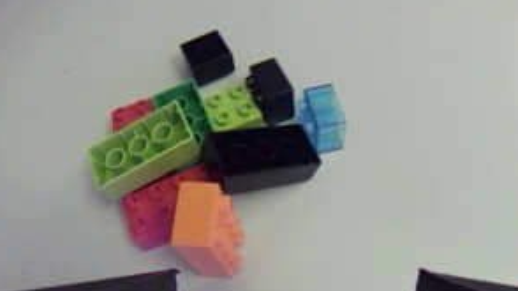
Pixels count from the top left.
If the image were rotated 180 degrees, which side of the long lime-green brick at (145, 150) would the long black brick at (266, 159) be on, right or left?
left
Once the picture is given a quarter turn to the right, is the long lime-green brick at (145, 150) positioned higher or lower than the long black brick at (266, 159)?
higher
